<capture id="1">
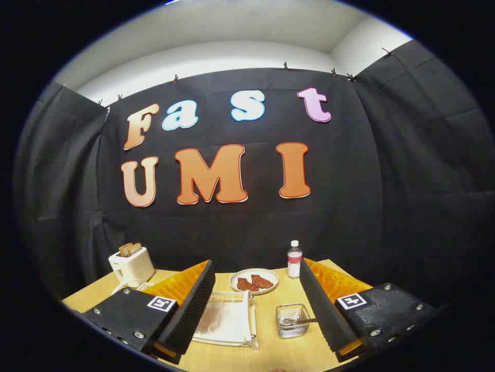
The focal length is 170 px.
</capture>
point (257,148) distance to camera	788mm
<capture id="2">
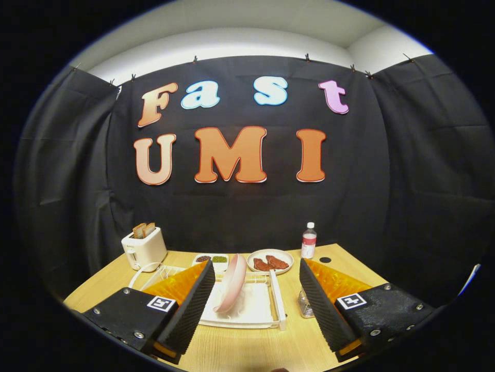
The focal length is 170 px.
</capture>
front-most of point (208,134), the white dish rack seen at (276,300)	the white dish rack seen at (276,300)
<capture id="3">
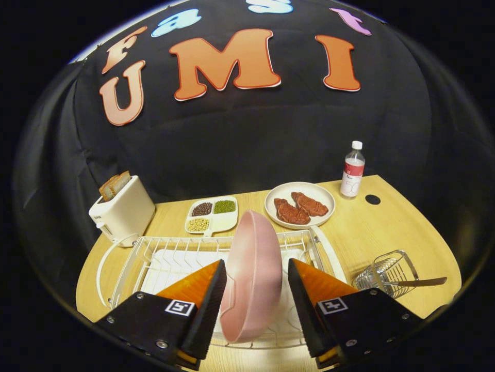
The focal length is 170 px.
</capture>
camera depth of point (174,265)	313mm
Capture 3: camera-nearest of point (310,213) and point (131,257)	point (131,257)
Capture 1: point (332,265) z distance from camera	587mm
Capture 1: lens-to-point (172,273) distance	635mm
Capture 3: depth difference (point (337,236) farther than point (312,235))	81mm
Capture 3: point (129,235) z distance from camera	360mm
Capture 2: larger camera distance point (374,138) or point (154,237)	point (374,138)
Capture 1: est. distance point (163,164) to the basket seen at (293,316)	889mm
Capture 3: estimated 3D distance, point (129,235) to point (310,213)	494mm
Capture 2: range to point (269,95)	770mm
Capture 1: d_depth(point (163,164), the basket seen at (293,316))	505mm
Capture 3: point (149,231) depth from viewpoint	436mm
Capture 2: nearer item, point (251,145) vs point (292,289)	point (292,289)
